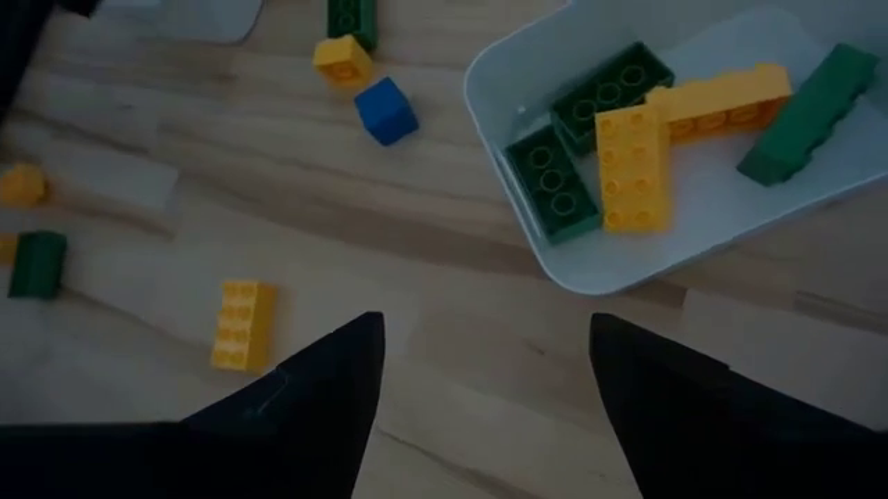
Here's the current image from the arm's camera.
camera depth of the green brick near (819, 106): 8.4 in
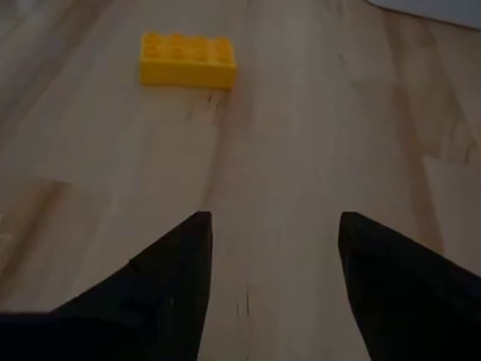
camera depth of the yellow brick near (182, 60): 10.7 in
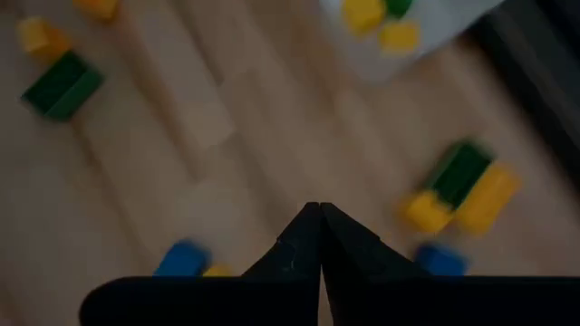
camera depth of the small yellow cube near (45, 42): 10.9 in
